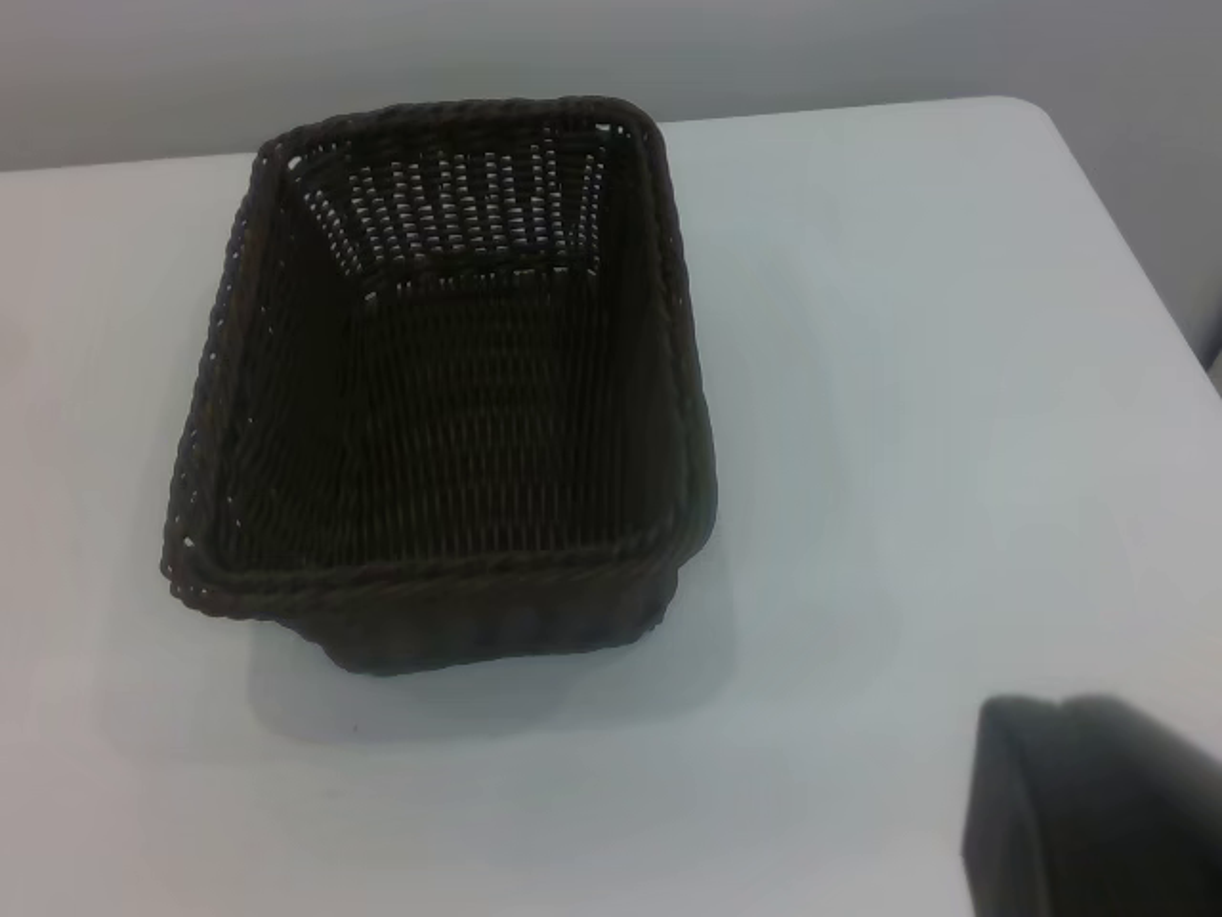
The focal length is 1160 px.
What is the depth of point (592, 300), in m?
0.61
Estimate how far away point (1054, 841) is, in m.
0.10
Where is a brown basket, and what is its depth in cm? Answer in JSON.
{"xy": [447, 444], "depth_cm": 54.5}
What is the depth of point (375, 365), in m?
0.58
